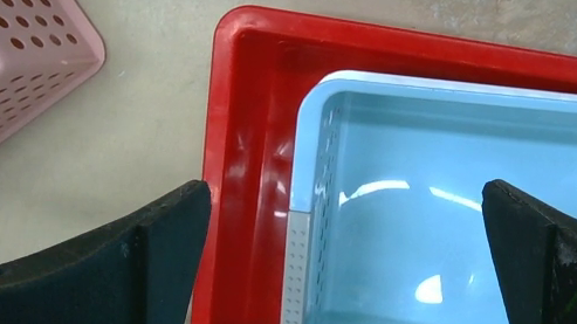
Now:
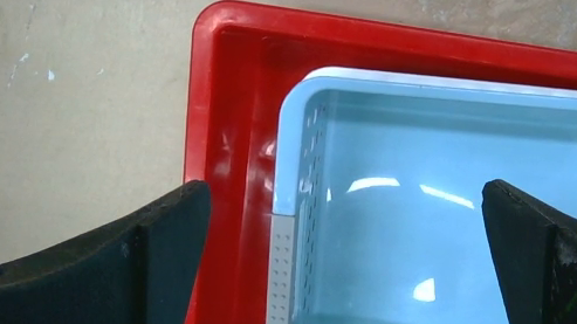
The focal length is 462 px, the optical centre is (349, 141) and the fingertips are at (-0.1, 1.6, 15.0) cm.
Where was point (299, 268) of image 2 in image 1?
[313, 264]
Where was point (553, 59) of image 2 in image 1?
[560, 64]
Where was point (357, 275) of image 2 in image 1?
[368, 274]
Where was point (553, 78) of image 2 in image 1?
[560, 83]
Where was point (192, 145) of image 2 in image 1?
[211, 145]
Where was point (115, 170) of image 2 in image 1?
[133, 169]
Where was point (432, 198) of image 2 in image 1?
[441, 200]
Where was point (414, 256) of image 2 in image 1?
[423, 256]
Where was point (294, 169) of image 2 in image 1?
[311, 168]
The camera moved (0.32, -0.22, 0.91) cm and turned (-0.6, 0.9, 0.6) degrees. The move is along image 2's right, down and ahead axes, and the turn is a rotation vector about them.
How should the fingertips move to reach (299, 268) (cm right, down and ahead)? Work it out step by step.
In image 1: (313, 264)
Lens distortion: small
Without the rotation = (313, 264) rotated by (0.6, -0.9, -0.6) degrees = (307, 259)
Parallax in y = 259 - 268 = -9 px, too small to triangulate
Depth by eye ~ 24.6 cm
Right of the camera = (x - centre x) * depth / focal length = (299 - 349) * 24.6 / 462 = -2.7 cm
Down from the camera = (y - centre y) * depth / focal length = (268 - 141) * 24.6 / 462 = 6.8 cm
Offset = (right, down, depth) - fingertips = (-2.7, 6.8, 24.6) - (-0.1, 1.6, 15.0) = (-2.6, 5.2, 9.6) cm
If I closed now, would that point be between the fingertips? no
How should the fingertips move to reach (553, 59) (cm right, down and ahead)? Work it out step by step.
In image 1: (560, 64)
Lens distortion: small
Without the rotation = (560, 64) rotated by (0.6, -0.9, -0.6) degrees = (551, 57)
Parallax in x = 551 - 553 = -2 px, too small to triangulate
Depth by eye ~ 23.4 cm
Right of the camera = (x - centre x) * depth / focal length = (553 - 349) * 23.4 / 462 = 10.3 cm
Down from the camera = (y - centre y) * depth / focal length = (59 - 141) * 23.4 / 462 = -4.2 cm
Offset = (right, down, depth) - fingertips = (10.3, -4.2, 23.4) - (-0.1, 1.6, 15.0) = (10.4, -5.8, 8.4) cm
If I closed now, would that point be between the fingertips? no
